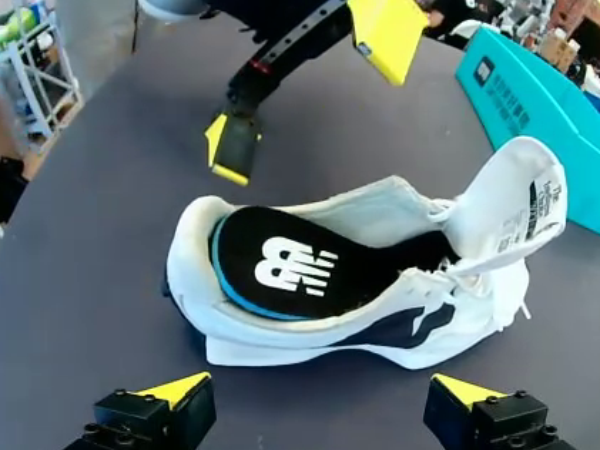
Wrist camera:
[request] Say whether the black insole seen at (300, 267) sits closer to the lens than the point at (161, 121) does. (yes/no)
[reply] Yes
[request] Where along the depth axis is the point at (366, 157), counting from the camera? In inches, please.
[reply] That's 13.1 in.
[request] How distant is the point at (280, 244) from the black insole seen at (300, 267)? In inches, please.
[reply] approx 0.6 in
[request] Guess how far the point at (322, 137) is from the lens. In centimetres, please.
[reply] Depth: 34.1 cm.
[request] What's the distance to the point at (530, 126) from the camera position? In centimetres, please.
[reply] I'd say 30.9 cm.
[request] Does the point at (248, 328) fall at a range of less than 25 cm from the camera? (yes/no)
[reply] Yes
